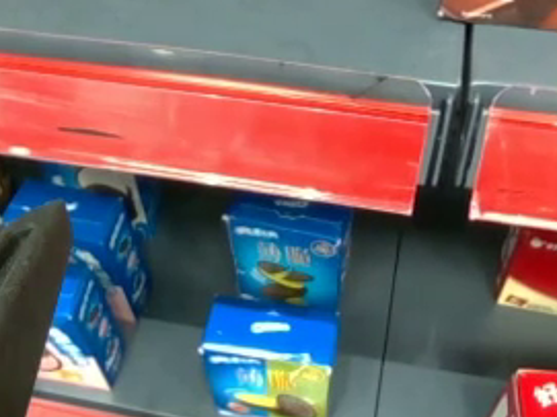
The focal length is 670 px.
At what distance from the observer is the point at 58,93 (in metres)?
0.255

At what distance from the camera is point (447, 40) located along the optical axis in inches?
9.51

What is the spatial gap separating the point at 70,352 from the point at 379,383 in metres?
0.268

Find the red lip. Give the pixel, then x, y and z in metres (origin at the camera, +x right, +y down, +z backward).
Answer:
(42,83), at (-0.088, -0.047, -0.254)

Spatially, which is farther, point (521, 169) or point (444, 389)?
point (444, 389)

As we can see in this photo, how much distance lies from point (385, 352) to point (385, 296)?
5.8cm

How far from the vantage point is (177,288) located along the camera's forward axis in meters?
0.673

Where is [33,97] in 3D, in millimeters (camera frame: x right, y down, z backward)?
(-93, -42, -259)

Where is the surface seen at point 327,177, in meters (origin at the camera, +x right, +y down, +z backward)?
(0.018, -0.011, -0.249)

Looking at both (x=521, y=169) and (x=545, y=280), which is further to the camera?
(x=545, y=280)

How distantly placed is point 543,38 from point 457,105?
4.2cm

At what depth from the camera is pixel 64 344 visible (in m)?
0.530

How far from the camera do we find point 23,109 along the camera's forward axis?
0.263 meters

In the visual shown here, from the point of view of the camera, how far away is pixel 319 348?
47.7cm

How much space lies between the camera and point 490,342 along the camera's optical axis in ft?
2.016

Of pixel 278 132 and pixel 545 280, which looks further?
pixel 545 280

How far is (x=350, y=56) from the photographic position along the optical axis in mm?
239

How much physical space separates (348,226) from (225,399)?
0.177 metres
